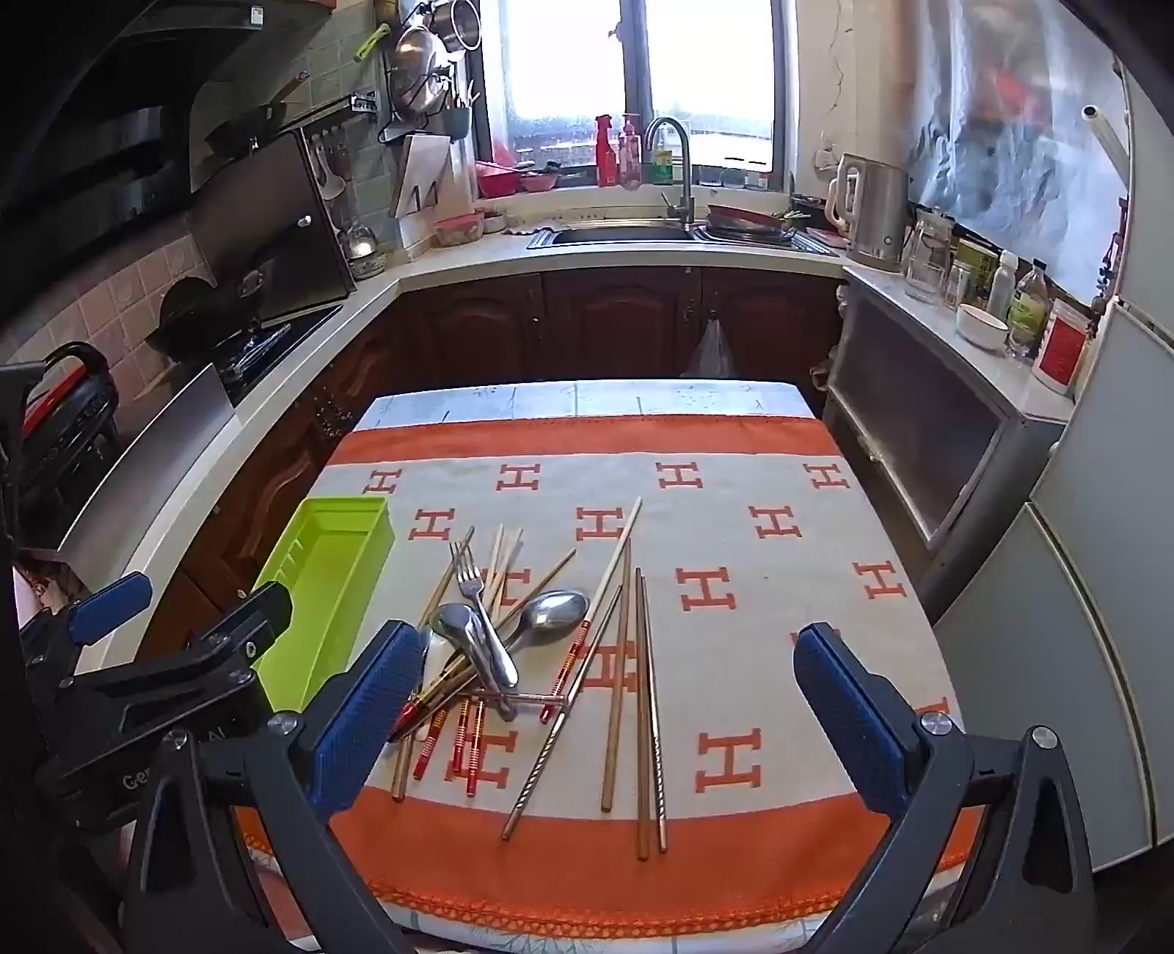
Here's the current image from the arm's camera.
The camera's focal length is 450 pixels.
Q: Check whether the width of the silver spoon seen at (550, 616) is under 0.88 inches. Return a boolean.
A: false
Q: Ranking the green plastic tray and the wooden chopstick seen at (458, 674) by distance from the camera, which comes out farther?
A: the green plastic tray
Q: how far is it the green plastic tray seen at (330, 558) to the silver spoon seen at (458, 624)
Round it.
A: 8 inches
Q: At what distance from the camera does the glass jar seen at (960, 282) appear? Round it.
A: 26 inches
